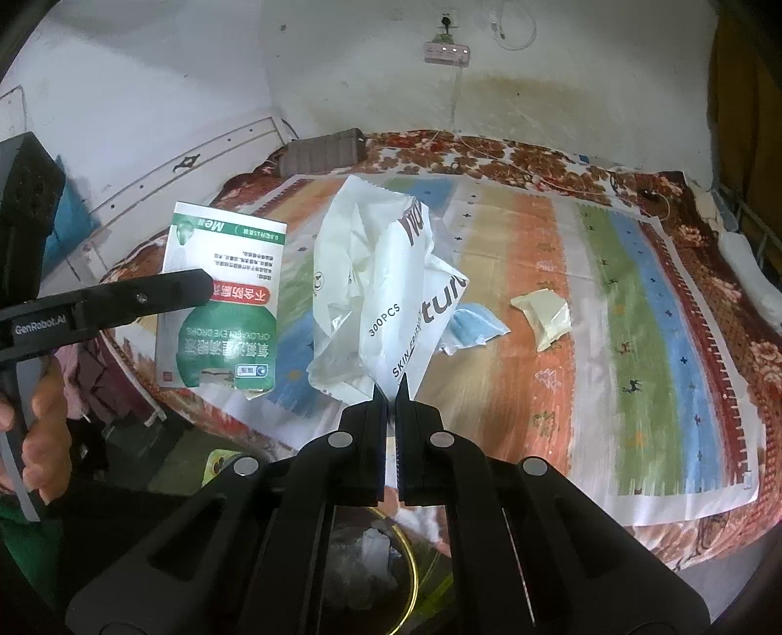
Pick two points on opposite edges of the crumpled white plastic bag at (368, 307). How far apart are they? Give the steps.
Real span ≈ 10.3 cm
Opposite edges: (328, 394), (419, 200)
Span in pixels = sqrt((419 - 328)^2 + (394 - 200)^2) = 214 px
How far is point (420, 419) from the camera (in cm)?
9.2
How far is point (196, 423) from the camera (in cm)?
72.8
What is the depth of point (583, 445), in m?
0.28
